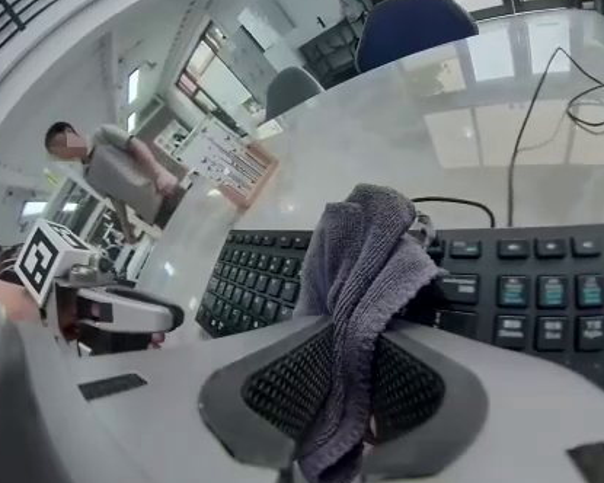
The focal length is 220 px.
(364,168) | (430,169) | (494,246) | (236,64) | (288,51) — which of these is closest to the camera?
(494,246)

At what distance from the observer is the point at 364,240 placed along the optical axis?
101 mm

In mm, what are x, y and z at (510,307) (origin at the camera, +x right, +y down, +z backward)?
(94, 36, -74)

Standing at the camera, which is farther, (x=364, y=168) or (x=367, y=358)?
(x=364, y=168)

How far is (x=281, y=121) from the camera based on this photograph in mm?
532

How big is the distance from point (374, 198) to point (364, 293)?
0.045 metres

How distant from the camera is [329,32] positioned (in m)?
2.106

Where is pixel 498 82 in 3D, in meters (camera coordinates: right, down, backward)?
(0.217, -0.177, -0.143)

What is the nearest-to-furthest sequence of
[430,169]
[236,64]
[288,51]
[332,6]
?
[430,169], [332,6], [288,51], [236,64]

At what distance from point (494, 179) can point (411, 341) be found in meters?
0.138

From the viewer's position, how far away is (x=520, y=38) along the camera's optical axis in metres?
0.134

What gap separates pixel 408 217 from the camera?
0.094m

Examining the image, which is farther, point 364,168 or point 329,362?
point 364,168

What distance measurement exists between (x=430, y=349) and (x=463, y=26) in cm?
84.3

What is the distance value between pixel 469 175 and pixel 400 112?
14.9cm

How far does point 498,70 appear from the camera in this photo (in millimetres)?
147

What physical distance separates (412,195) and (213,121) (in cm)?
33.7

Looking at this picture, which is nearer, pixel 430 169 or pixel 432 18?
pixel 430 169

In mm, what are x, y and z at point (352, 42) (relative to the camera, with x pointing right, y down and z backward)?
(544, -2563, -2089)

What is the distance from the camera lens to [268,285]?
0.661 ft

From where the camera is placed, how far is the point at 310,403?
91 millimetres

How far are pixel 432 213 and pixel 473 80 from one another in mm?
205

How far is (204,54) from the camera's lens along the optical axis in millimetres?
3609
